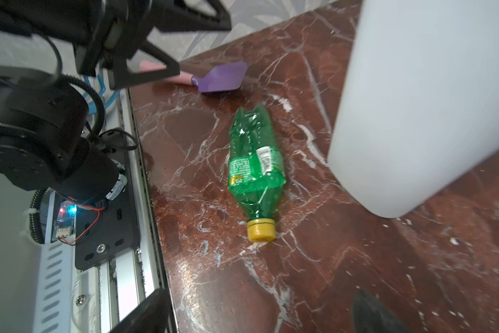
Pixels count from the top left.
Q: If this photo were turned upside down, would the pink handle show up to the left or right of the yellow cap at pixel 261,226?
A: Right.
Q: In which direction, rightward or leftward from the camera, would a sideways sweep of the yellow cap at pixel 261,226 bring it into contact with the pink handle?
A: Leftward.
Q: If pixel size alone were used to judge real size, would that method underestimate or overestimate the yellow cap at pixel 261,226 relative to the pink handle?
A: Overestimate.
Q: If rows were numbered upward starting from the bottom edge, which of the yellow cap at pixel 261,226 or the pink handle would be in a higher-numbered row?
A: The pink handle.
